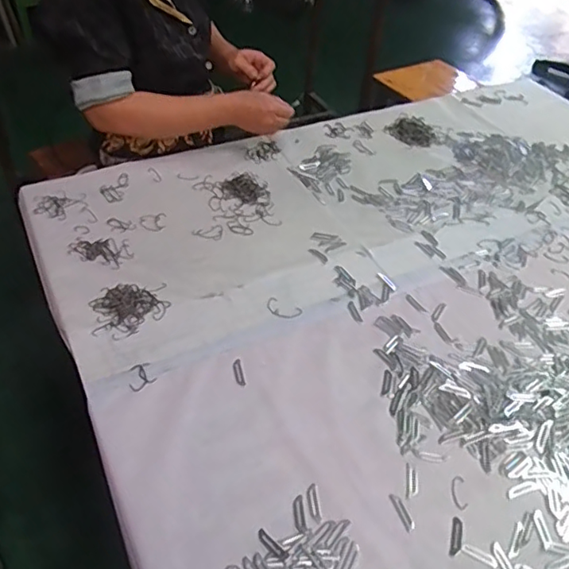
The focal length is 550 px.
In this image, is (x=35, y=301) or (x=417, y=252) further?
(x=35, y=301)

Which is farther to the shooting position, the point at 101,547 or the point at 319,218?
the point at 101,547

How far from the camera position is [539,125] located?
1264 millimetres

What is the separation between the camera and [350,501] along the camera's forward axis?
1.974 ft

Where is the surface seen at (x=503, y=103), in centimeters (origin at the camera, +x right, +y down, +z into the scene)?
(52.4, -43.3, 132.9)

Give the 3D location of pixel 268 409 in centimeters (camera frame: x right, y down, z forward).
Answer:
(-2.0, 15.0, 66.9)

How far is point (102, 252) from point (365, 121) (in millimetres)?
669

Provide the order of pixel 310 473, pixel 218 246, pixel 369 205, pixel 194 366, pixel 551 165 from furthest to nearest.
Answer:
1. pixel 551 165
2. pixel 369 205
3. pixel 218 246
4. pixel 194 366
5. pixel 310 473

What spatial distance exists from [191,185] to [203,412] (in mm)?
467

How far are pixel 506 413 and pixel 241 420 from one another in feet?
1.050

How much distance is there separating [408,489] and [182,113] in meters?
0.743

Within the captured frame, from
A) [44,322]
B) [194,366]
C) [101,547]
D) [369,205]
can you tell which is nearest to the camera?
[194,366]

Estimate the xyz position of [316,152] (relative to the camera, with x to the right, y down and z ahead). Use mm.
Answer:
(64, -262, 1099)

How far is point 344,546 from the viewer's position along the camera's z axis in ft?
1.866

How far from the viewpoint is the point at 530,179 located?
1.082 metres

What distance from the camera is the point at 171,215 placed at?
0.924 meters

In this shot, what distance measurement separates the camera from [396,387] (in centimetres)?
70.3

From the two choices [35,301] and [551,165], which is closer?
[551,165]

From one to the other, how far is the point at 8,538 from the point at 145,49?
116.9 centimetres

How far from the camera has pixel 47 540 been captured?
1362 mm

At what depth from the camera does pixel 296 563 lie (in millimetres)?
550

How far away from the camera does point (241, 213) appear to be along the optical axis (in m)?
0.944

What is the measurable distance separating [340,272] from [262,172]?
29.2 cm
